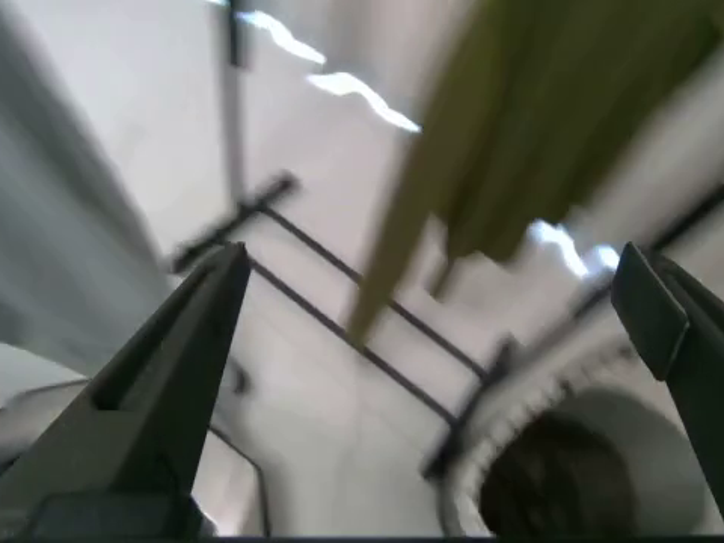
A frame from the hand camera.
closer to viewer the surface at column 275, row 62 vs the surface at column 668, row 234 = surface at column 668, row 234
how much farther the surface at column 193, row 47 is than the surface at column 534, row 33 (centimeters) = 109.6
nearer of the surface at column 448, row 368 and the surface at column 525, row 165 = surface at column 525, row 165
